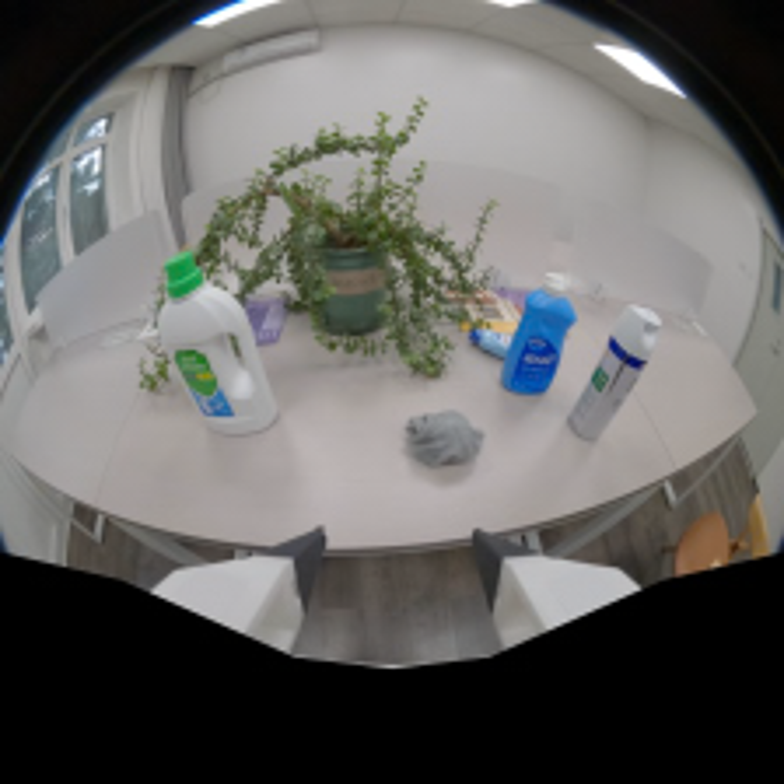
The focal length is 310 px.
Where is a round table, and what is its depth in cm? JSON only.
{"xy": [334, 481], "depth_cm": 35.4}
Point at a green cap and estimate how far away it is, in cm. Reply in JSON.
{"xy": [183, 274], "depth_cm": 23.6}
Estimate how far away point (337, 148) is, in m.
0.39
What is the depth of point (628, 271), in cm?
67.8
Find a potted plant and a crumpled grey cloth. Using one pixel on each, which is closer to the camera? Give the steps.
Potted plant: at (351, 264), depth ≈ 44.3 cm
Crumpled grey cloth: at (442, 439), depth ≈ 34.1 cm
Comparison: 34.1 < 44.3
Closer to the camera: crumpled grey cloth
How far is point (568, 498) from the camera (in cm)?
33.0
